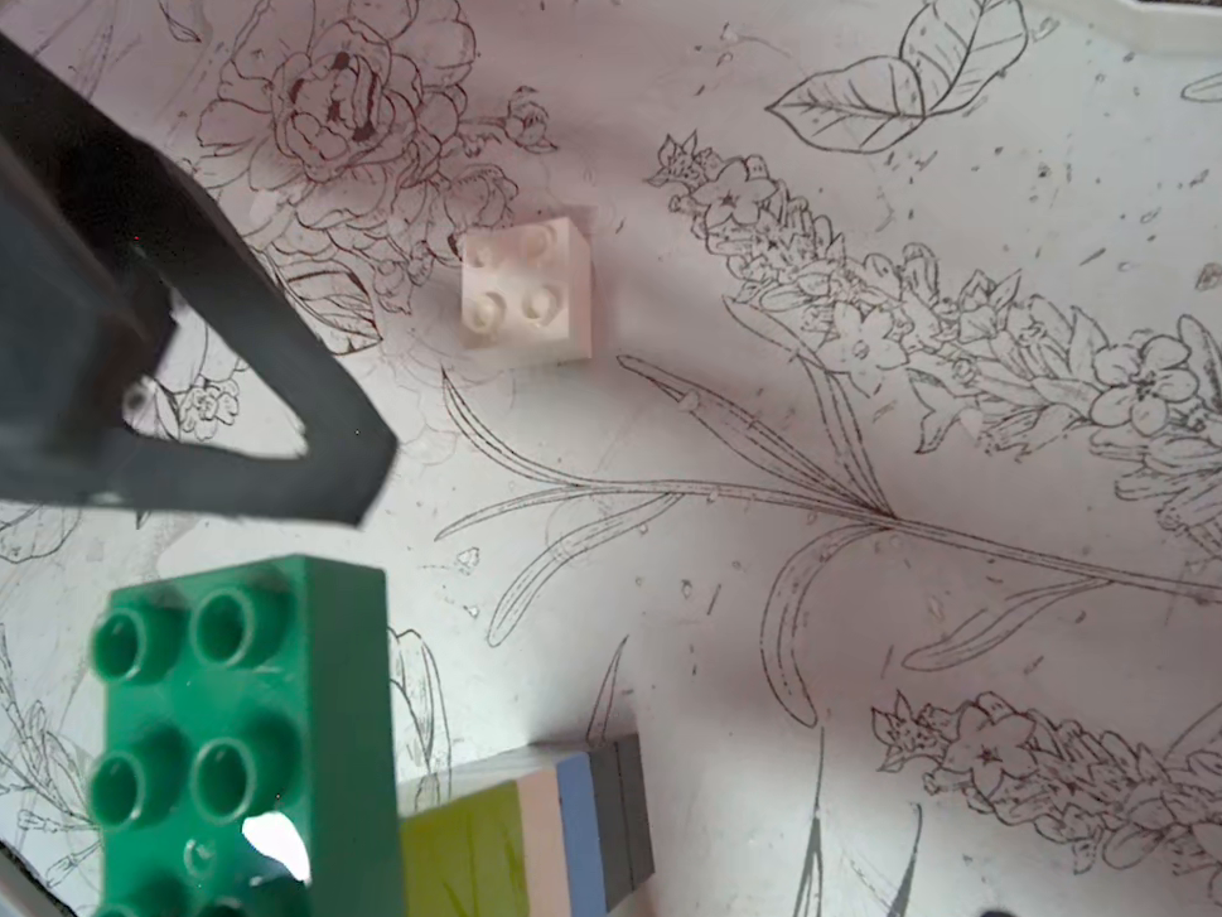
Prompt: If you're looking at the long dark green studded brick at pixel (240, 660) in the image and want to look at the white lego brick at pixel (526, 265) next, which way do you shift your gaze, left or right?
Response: right

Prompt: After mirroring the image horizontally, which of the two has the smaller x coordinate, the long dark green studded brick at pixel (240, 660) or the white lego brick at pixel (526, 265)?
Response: the white lego brick

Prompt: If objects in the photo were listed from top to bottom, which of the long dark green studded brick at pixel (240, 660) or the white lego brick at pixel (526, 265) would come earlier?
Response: the white lego brick

